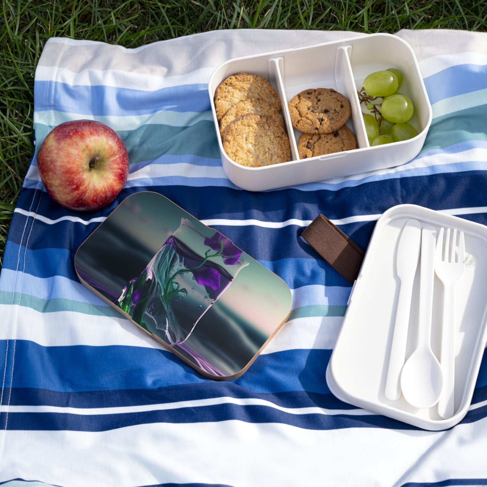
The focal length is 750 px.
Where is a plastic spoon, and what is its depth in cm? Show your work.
Position in the image: (422, 356)
Edges: (420, 407), (428, 226)
Apparent size = √((428 - 420)² + (407 - 226)²) = 181 px
True size ≈ 14.0 cm
Depth = focal length × true size / apparent size = 750 × 14.0 / 181 = 58.0 cm
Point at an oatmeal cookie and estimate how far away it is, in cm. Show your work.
Position in the image: (256, 141)
Edges: (224, 135), (290, 148)
Apparent size = √((290 - 224)² + (148 - 135)²) = 67 px
True size ≈ 5.6 cm
Depth = focal length × true size / apparent size = 750 × 5.6 / 67 = 62.7 cm
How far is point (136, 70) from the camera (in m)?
0.681
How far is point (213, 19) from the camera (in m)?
0.712
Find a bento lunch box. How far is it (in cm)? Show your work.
Position in the image: (344, 80)
Edges: (219, 143), (420, 76)
Apparent size = √((420 - 219)² + (143 - 76)²) = 212 px
True size ≈ 18.0 cm
Depth = focal length × true size / apparent size = 750 × 18.0 / 212 = 63.7 cm
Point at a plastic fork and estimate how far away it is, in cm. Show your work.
Position in the image: (449, 280)
Edges: (446, 418), (449, 229)
Apparent size = √((449 - 446)² + (418 - 229)²) = 189 px
True size ≈ 14.9 cm
Depth = focal length × true size / apparent size = 750 × 14.9 / 189 = 59.1 cm
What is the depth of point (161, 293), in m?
0.615
